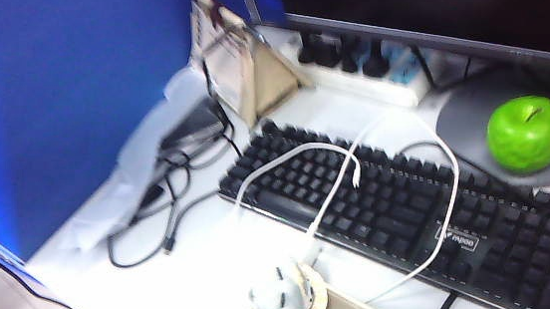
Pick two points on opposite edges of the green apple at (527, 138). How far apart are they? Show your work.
Actual span ≈ 8.3 cm
Edge pixels: (527, 96), (527, 172)
Span in pixels = 172 − 96 = 76 px
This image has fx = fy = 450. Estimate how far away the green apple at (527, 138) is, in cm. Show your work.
Distance = focal length × actual span ÷ span in pixels = 450 × 8.3 ÷ 76 = 49.1 cm
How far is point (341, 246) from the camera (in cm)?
53.7
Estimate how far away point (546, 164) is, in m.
0.487
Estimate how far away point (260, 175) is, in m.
0.603
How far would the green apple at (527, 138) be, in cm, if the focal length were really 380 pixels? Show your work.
Distance = focal length × actual span ÷ span in pixels = 380 × 8.3 ÷ 76 = 41.5 cm
